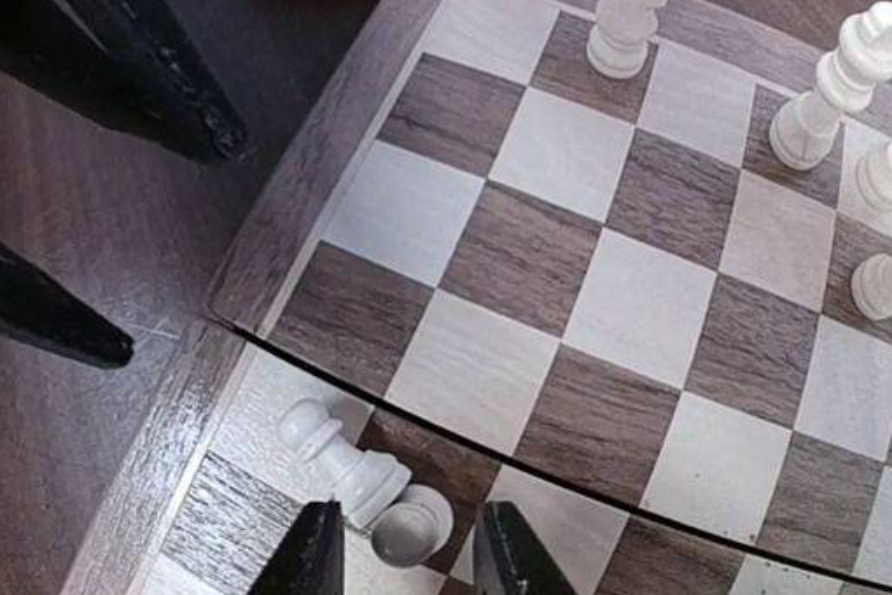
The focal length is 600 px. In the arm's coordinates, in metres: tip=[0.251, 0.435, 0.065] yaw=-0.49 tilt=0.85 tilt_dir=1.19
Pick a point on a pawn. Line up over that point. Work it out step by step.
Pawn: at (885, 280)
Spot straight below the gripper: (408, 532)
Error right in the image ≈ 0.116 m
Error up in the image ≈ 0.040 m
Image right, in the arm's axes = (cos(yaw), sin(yaw)) = (cos(-0.49), sin(-0.49)) = (0.882, -0.471)
Image up, in the arm's axes = (-sin(yaw), cos(yaw)) = (0.471, 0.882)
Move = error right × image right + error up × image up = 0.116 × (0.882, -0.471) + 0.040 × (0.471, 0.882) = (0.121, -0.019) m
Goal = tip + move = (0.251, 0.435) + (0.121, -0.019) = (0.372, 0.416) m
Distance to move = √(0.121² + (-0.019)²) = 0.122 m
Lined up to begin with (within 0.02 m)? 0.122 ≥ 0.02, so no
